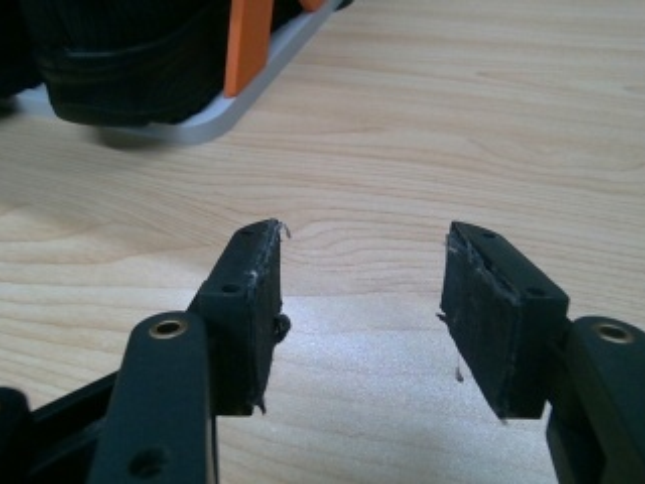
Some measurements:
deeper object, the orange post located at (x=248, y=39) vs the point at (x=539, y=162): The orange post located at (x=248, y=39).
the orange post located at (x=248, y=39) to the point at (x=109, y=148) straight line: 0.099 meters.
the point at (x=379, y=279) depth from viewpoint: 0.171 meters.
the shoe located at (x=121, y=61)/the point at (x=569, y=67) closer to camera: The shoe located at (x=121, y=61).
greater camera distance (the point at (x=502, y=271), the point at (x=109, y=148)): The point at (x=109, y=148).
